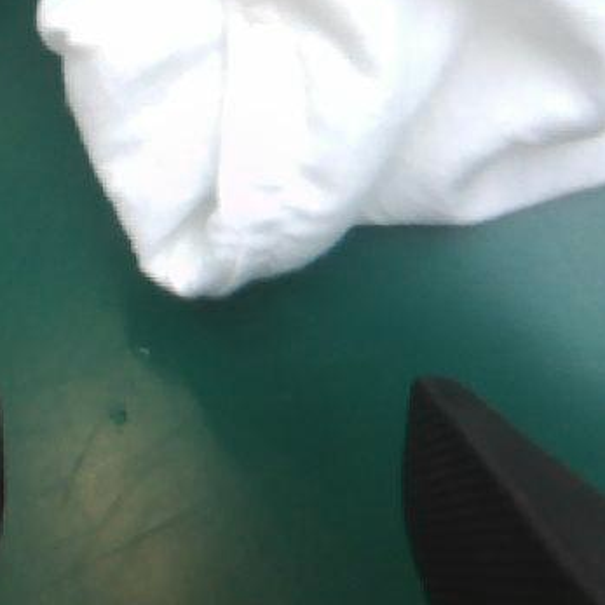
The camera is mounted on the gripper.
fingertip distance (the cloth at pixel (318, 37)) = 6 centimetres
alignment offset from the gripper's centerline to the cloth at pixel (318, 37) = 2 centimetres right, 5 centimetres up
